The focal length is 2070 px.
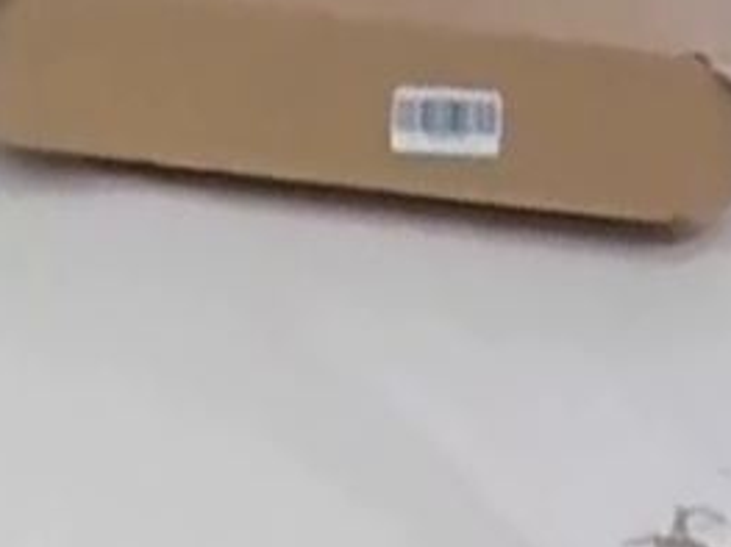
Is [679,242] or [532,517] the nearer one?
[532,517]

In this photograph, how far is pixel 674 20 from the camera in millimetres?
1116

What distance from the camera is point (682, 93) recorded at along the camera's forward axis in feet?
2.970

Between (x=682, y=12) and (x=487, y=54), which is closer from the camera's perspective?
(x=487, y=54)

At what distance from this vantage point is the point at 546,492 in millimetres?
755

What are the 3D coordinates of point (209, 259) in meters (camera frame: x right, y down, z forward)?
(-0.063, -0.006, 0.836)

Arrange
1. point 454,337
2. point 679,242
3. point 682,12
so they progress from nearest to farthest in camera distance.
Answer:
point 454,337, point 679,242, point 682,12

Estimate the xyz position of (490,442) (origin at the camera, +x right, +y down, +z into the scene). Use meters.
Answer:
(0.046, 0.063, 0.775)

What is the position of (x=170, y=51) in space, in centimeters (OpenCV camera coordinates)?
(-8.6, -9.9, 91.8)

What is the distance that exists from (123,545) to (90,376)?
0.091 meters

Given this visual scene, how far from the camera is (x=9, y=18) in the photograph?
0.919 meters

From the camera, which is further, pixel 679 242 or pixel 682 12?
pixel 682 12

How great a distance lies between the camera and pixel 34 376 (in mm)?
759

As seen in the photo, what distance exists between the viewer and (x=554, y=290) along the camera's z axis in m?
0.896

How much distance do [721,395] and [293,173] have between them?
224 millimetres

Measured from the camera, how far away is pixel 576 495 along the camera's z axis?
29.65 inches

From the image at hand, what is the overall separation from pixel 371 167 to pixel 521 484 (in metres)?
0.217

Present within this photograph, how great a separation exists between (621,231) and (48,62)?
0.873 feet

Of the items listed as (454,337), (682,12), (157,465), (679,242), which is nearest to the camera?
(157,465)

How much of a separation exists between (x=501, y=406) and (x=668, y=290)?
0.153 meters

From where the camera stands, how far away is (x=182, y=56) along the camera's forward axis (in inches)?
36.15

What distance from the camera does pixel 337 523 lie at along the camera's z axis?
71.3 cm

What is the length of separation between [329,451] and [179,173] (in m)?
0.227
